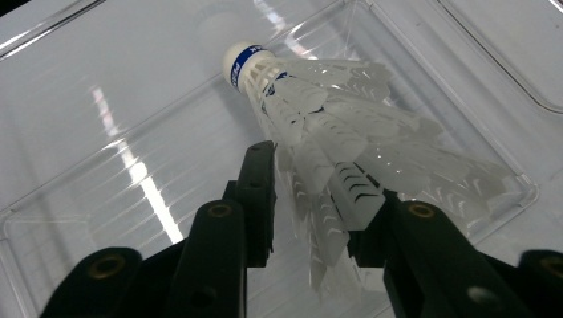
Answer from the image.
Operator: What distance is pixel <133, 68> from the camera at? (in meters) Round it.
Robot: ~0.18 metres.
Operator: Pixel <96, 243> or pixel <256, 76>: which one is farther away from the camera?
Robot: Pixel <96, 243>.
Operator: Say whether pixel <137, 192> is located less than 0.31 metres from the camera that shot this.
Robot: Yes.
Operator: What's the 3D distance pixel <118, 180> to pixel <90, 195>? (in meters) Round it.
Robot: ~0.02 metres.
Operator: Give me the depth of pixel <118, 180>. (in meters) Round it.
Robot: ~0.16 metres.
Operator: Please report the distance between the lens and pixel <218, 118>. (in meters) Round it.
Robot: ~0.17 metres.
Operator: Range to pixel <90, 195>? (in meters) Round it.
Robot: ~0.16 metres.
